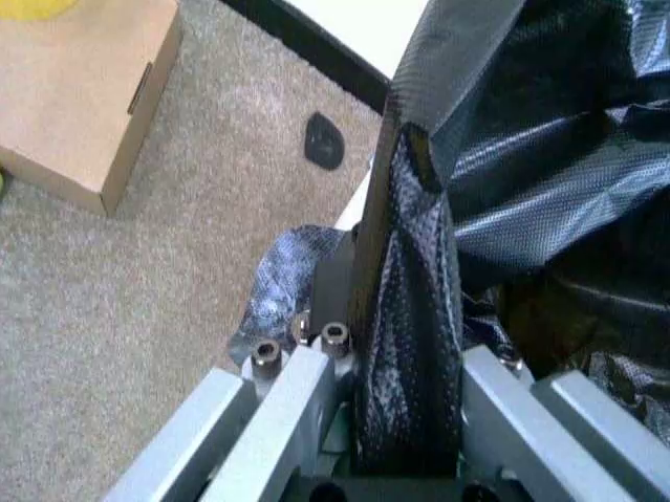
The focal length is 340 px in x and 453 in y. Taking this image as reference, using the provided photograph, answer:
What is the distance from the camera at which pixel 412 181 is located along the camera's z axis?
0.248 ft

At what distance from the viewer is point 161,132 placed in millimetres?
389

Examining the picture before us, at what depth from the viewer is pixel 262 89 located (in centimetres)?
45.5

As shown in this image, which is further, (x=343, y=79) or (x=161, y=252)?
(x=343, y=79)

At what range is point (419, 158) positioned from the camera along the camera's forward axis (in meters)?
0.075

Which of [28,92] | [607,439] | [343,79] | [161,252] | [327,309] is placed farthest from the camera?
[343,79]

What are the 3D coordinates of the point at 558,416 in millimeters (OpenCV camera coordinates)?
(51, 28, 77)

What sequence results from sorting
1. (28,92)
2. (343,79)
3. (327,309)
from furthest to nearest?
(343,79), (28,92), (327,309)

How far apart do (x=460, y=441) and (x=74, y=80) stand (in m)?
0.384

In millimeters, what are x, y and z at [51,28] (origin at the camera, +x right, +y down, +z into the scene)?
(-261, -153, 308)

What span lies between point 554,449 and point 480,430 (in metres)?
0.017

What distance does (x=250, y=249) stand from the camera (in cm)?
40.7

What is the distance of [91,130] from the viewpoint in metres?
0.307

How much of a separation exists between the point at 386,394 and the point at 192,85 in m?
0.420

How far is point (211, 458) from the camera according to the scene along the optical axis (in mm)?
70

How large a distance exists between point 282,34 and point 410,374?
46.9 cm

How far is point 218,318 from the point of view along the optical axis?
377 mm

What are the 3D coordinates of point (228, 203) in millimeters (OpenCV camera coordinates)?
(-129, -42, 407)

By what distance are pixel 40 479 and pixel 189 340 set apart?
0.144 meters

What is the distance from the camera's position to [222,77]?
433mm

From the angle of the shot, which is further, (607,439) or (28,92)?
(28,92)

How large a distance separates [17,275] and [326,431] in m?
0.365

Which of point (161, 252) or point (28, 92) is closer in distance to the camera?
point (28, 92)
